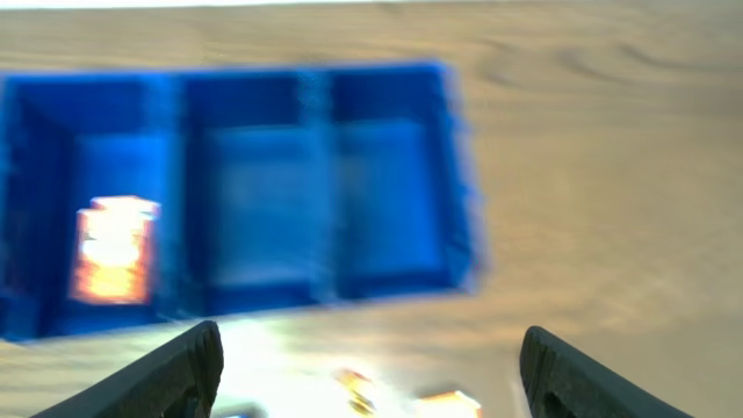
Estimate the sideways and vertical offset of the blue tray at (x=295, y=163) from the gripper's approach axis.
75 millimeters to the left, then 36 millimeters down
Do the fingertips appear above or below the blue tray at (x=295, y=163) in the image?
below
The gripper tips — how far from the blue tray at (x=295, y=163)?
253 millimeters
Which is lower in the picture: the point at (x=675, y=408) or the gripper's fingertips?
the point at (x=675, y=408)
